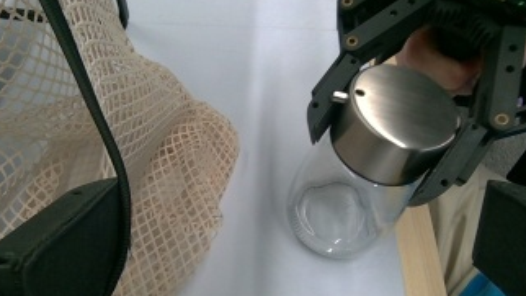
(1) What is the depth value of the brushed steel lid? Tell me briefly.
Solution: The depth of the brushed steel lid is 14.3 centimetres.
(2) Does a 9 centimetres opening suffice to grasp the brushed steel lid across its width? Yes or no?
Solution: yes
